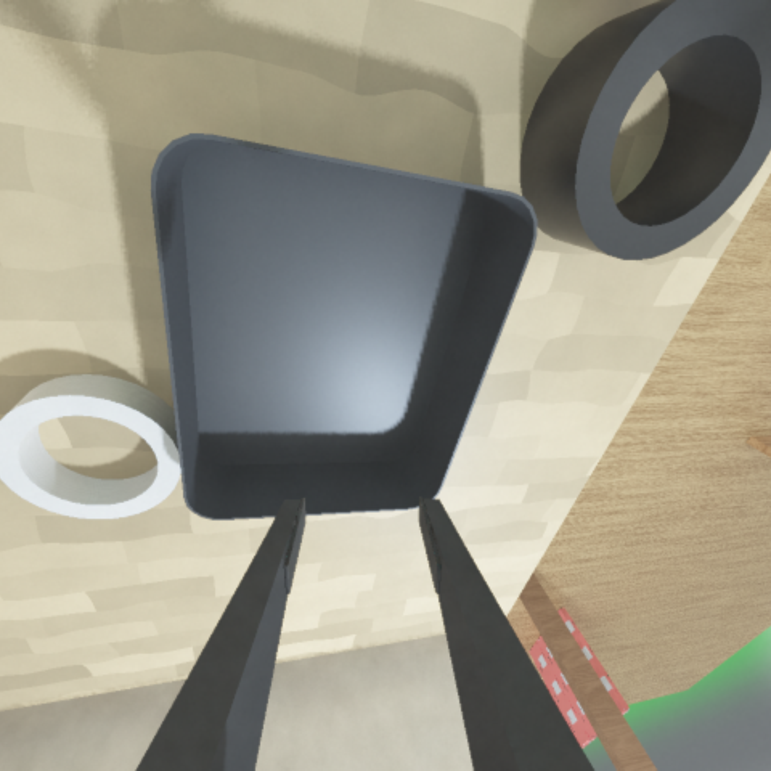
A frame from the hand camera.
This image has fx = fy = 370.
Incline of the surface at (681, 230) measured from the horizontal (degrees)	0 degrees
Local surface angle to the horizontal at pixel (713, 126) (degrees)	90 degrees
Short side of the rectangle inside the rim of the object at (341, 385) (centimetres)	17.1 centimeters
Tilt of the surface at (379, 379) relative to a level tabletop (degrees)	0 degrees
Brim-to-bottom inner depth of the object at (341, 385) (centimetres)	5.1 centimeters
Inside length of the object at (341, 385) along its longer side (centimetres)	21.0 centimeters
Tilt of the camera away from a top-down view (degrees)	36 degrees
